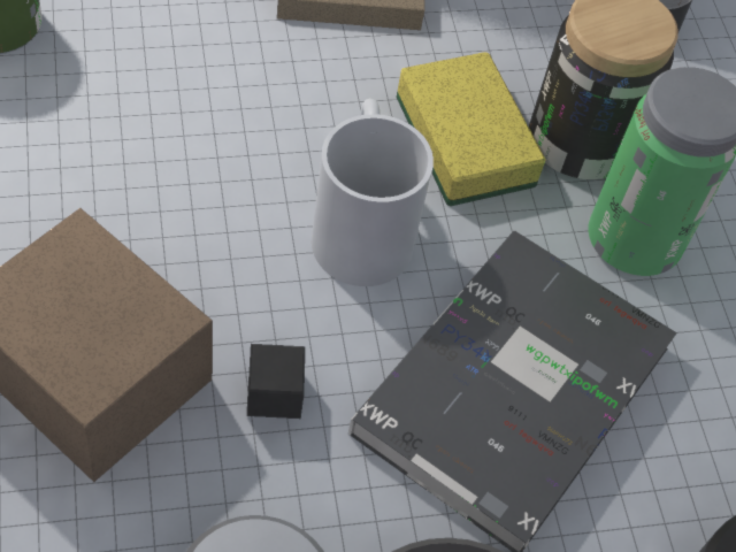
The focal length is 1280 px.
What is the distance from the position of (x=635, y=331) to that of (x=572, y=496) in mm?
113

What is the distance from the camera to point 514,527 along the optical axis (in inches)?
27.95

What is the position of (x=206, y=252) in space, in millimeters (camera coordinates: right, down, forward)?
(-103, -15, 814)

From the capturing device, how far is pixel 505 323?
2.573 ft

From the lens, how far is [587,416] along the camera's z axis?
754mm

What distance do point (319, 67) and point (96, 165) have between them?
17.8 cm

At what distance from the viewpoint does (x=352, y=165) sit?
808mm

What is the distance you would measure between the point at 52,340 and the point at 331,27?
1.180 feet

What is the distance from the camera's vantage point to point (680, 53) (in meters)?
0.96

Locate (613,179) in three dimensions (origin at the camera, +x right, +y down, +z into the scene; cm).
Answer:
(15.1, -5.9, 79.6)

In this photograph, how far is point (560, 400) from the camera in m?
0.76

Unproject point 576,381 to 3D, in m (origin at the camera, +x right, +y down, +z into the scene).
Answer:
(0.124, 0.063, 0.767)

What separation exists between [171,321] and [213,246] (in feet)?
0.40

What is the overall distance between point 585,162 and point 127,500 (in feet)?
1.23

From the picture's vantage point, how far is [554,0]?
0.98m

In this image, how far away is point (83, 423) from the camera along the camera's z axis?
2.177 feet

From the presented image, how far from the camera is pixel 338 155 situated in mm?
791

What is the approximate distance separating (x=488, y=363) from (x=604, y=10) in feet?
0.77
